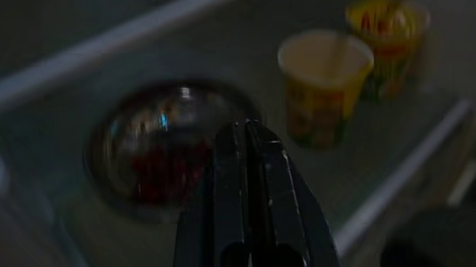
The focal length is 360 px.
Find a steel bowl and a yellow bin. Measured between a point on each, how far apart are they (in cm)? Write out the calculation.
Steel bowl: at (168, 116), depth ≈ 40.7 cm
Yellow bin: at (325, 65), depth ≈ 41.1 cm
Offset in the image plane ≈ 18.9 cm
Depth offset = 41.1 − 40.7 = 0.4 cm
Distance = √(offset in the image plane² + depth offset²) = √(18.9² + 0.4²) = 18.9 cm
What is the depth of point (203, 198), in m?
0.07
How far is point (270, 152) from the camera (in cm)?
8.2
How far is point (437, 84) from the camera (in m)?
0.45
